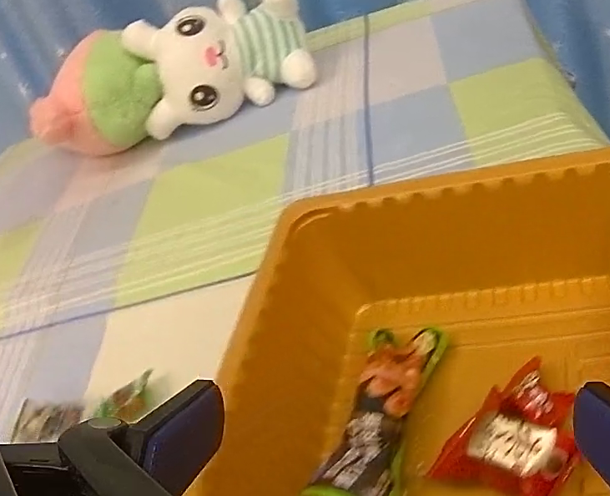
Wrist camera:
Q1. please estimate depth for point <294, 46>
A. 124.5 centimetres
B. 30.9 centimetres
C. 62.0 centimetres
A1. C.

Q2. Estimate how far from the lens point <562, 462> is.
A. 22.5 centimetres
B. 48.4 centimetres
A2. A.

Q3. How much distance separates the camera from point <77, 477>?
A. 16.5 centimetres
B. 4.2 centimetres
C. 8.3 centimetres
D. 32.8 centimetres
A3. C.

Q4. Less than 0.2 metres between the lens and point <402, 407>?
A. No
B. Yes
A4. A.

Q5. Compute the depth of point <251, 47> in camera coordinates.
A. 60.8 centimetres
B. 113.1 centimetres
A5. A.

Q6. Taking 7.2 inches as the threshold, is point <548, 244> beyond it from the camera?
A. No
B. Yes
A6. B.

